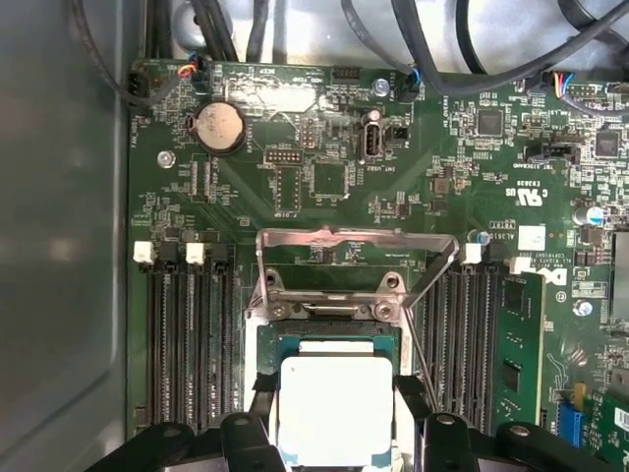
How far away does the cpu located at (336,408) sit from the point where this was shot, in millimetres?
Around 144 millimetres

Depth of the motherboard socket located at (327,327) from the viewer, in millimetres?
Around 153 millimetres

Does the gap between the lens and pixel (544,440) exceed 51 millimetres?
Yes

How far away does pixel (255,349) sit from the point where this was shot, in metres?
Around 0.175 metres

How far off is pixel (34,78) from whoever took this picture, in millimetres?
Around 111 millimetres

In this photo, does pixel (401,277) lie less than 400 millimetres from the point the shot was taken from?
Yes

